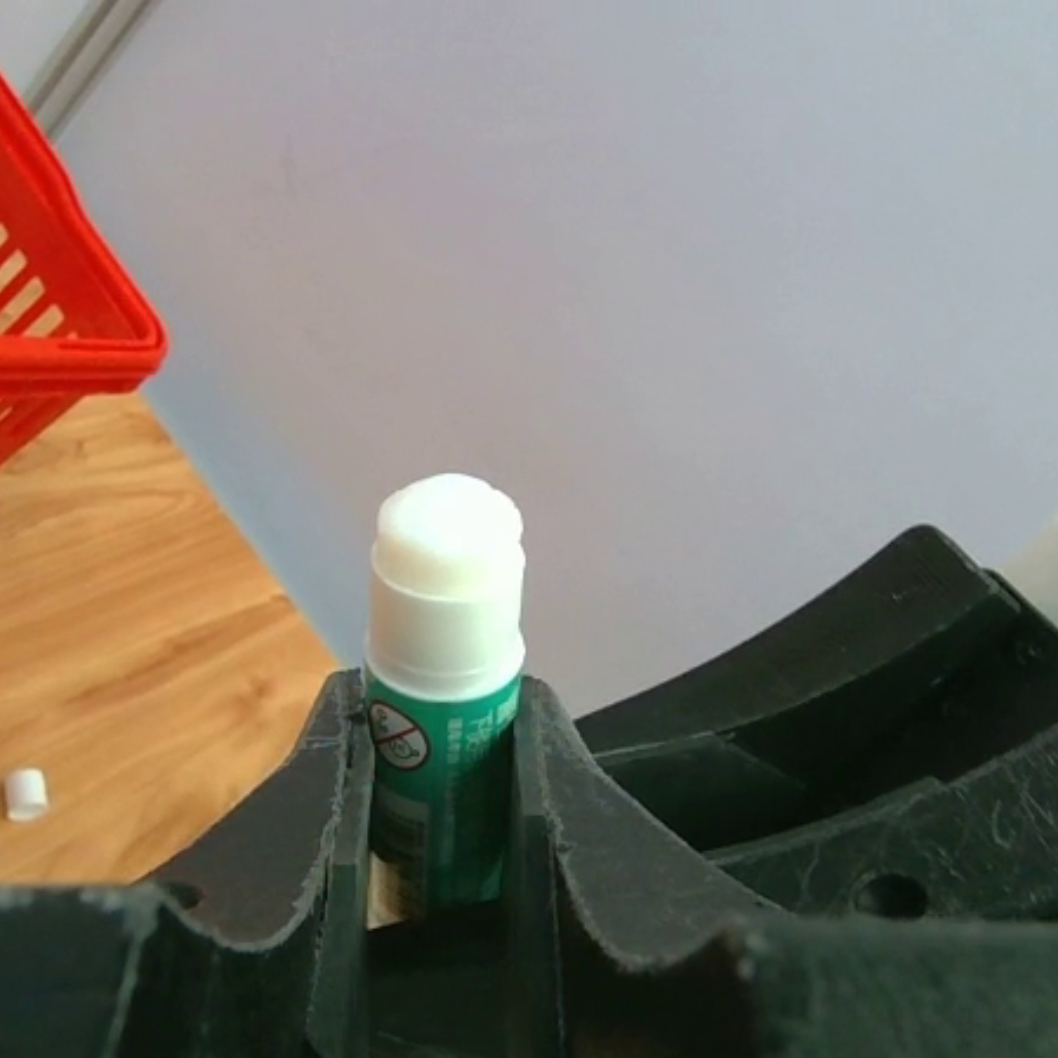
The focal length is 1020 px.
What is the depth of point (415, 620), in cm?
11.1
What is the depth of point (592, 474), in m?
0.792
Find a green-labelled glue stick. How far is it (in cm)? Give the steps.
Position in the image: (441, 653)
Opposite edges: (366, 695), (517, 695)
Size in the image = 517 − 366 = 151 px
True size ≈ 1.8 cm
Distance from the camera = focal length × true size / size in the image = 1020 × 1.8 / 151 = 12.2 cm
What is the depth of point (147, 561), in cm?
73.4
